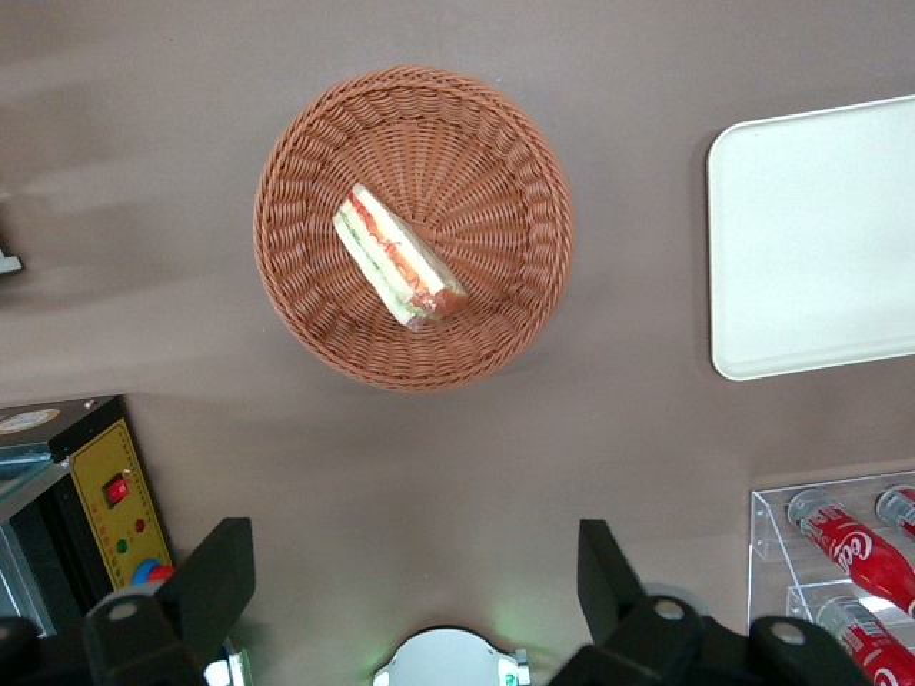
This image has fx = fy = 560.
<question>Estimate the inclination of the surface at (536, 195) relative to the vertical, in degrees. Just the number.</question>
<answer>28</answer>
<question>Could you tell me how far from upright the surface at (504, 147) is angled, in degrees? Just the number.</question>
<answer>29</answer>
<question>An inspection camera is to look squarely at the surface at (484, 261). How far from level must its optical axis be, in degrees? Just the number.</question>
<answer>88</answer>
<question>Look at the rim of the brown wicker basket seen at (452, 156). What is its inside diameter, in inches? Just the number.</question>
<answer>10.7</answer>
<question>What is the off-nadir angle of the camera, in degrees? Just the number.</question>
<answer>16</answer>
